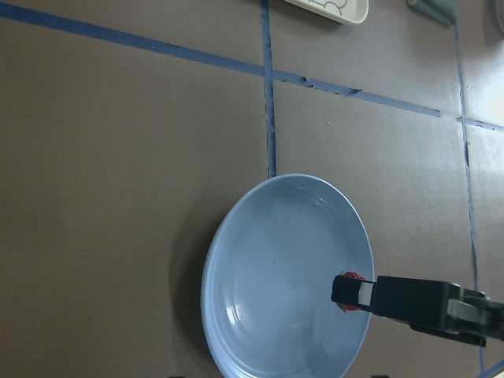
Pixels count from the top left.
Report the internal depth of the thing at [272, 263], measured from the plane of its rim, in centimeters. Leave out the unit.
2.1
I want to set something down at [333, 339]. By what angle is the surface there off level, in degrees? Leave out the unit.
24
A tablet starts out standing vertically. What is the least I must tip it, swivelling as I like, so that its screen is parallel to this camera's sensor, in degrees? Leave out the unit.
54
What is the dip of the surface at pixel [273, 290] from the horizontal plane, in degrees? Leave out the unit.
2
